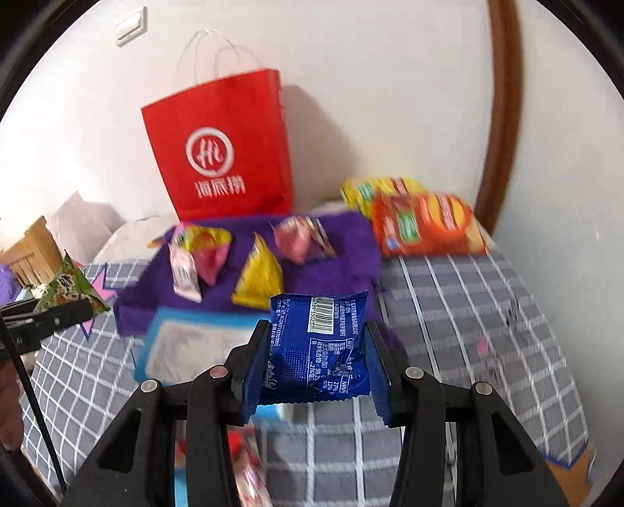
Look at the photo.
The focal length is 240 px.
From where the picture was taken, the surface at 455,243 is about 322 millimetres away.
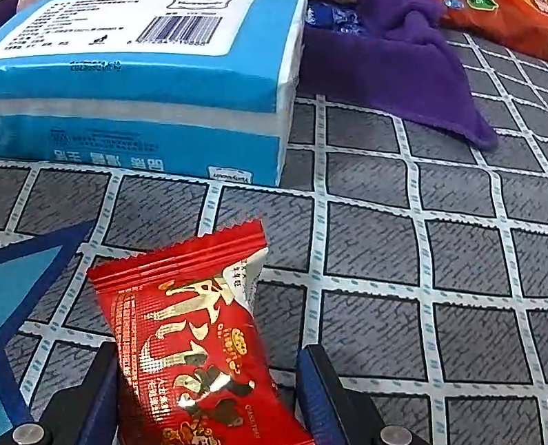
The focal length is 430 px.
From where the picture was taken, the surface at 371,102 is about 225 millimetres away.
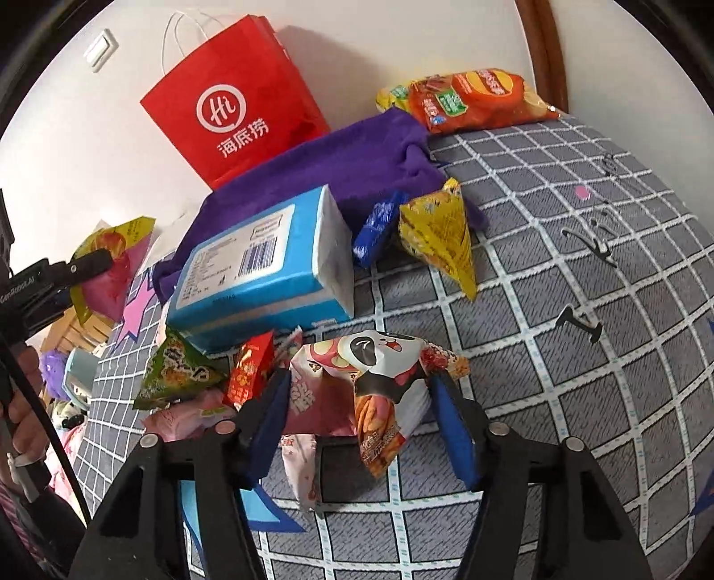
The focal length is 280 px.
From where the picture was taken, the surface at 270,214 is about 193 millimetres away.
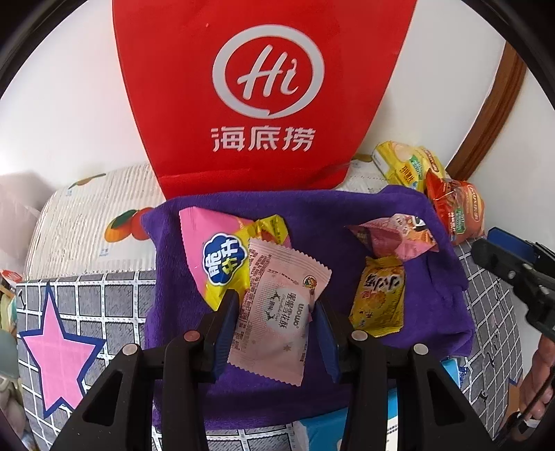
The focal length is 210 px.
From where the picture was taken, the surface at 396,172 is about 285 millimetres away.
